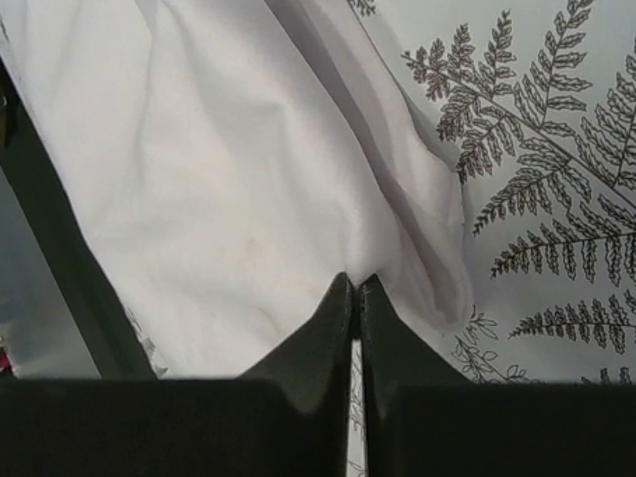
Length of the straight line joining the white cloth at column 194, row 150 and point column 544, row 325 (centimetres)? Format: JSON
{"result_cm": 12.9}

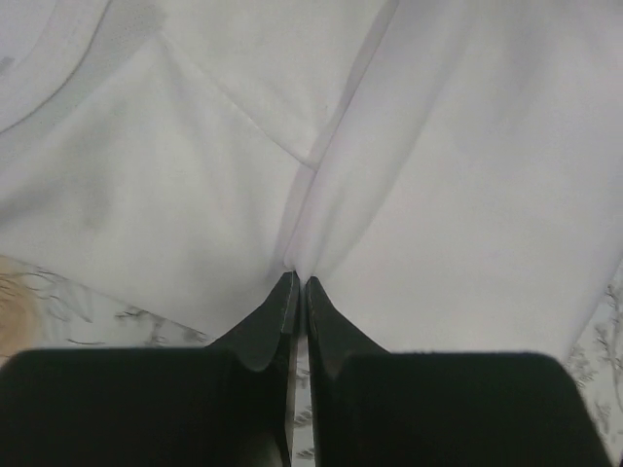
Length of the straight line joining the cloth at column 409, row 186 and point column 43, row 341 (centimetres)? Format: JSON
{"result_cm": 15.8}

